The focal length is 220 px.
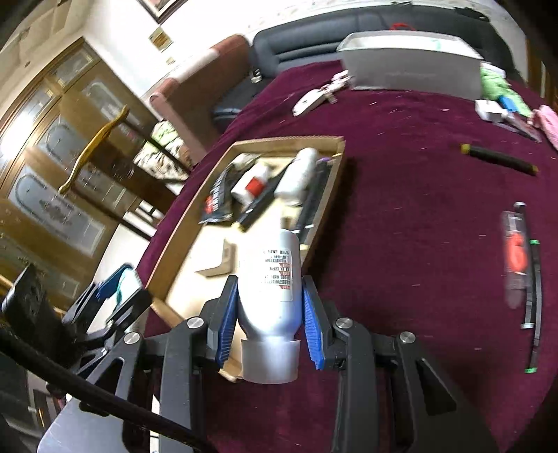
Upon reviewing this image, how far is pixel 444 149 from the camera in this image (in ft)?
0.711

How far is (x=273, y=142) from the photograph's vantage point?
0.310 metres

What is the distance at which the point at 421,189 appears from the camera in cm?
21.1

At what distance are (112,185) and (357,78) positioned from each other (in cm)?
316.2

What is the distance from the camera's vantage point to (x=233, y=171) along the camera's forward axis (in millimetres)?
297

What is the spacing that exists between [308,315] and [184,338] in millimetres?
53

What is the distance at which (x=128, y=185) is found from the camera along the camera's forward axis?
0.706m

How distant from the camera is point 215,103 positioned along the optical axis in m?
1.243

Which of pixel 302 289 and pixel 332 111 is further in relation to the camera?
pixel 332 111

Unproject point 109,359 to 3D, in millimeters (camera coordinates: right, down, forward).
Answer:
(-56, 45, 45)

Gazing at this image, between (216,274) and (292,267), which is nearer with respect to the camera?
(292,267)

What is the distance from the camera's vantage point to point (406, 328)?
0.153 metres

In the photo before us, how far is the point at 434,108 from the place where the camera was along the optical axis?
254 mm

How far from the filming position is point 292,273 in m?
0.102

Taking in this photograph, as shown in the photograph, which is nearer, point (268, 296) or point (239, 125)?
point (268, 296)

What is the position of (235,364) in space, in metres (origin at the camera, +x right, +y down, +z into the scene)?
(-0.043, 0.143, 0.187)

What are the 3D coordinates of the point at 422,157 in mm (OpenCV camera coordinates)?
(191, -90, 228)

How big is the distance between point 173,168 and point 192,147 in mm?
474

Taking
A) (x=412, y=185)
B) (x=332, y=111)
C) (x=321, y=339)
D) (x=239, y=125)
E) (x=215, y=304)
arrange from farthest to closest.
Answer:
(x=239, y=125) → (x=332, y=111) → (x=412, y=185) → (x=215, y=304) → (x=321, y=339)

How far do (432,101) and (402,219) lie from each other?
0.266 metres

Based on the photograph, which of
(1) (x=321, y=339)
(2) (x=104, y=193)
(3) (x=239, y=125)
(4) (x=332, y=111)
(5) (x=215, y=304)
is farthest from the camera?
(2) (x=104, y=193)

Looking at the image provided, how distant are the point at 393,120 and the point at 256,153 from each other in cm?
23.6

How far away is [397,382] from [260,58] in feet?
5.585
